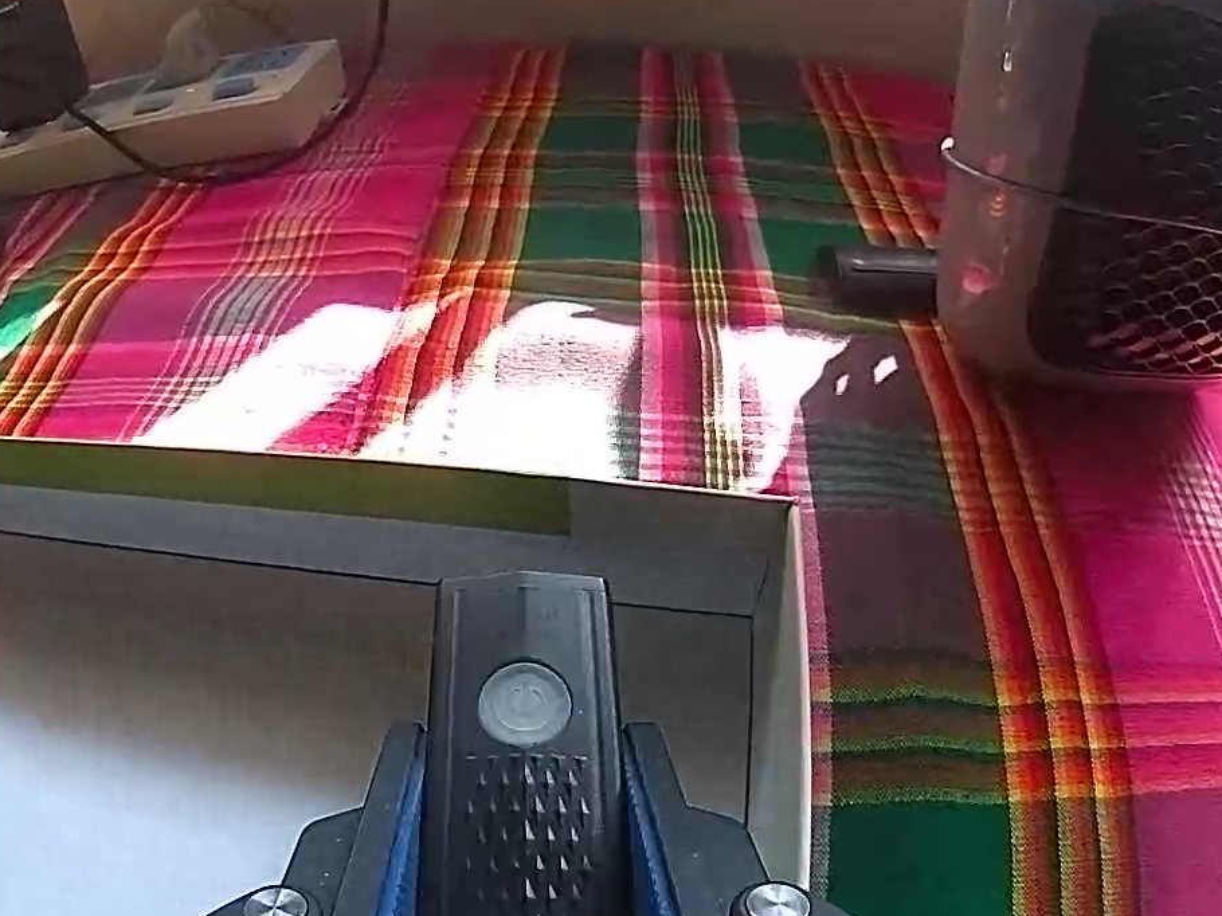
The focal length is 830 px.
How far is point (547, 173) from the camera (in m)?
0.27
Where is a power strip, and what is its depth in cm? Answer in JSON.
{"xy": [269, 98], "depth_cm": 28.5}
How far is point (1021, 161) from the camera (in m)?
0.14
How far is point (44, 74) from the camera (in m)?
0.30
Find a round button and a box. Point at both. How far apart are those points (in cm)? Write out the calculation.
Round button: at (523, 705), depth ≈ 10.9 cm
Box: at (180, 657), depth ≈ 15.9 cm
Offset across the image ≈ 6.9 cm
Depth offset = 15.9 - 10.9 = 5.0 cm
Distance = √(offset across the image² + depth offset²) = √(6.9² + 5.0²) = 8.5 cm
